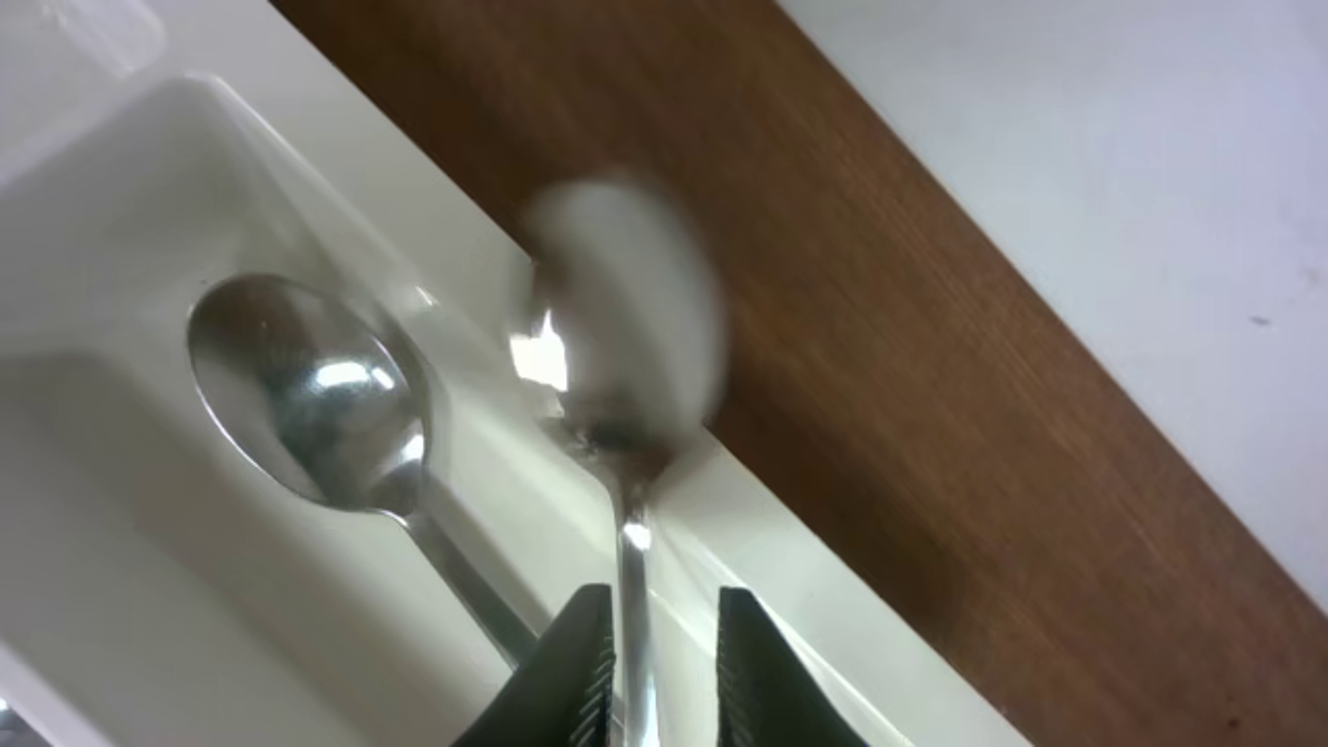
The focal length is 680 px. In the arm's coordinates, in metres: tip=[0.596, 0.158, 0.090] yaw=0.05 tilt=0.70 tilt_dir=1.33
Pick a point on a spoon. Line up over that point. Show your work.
Spoon: pixel (316, 403)
Going straight down, the gripper lands at: (577, 578)
Gap right in the image ~ -0.068 m
Gap up in the image ~ 0.042 m
Image right, in the arm's axes = (cos(yaw), sin(yaw)) = (cos(0.05), sin(0.05)) = (0.999, 0.050)
Image up, in the arm's axes = (-sin(yaw), cos(yaw)) = (-0.050, 0.999)
Move = gap right * image right + gap up * image up = -0.068 * (0.999, 0.050) + 0.042 * (-0.050, 0.999) = (-0.070, 0.039) m
New position = tip + move = (0.596, 0.158) + (-0.070, 0.039) = (0.526, 0.197) m
Distance to move = sqrt((-0.070)**2 + 0.039**2) = 0.080 m
Lined up before moving (within 0.02 m)? 0.080 >= 0.02, so no
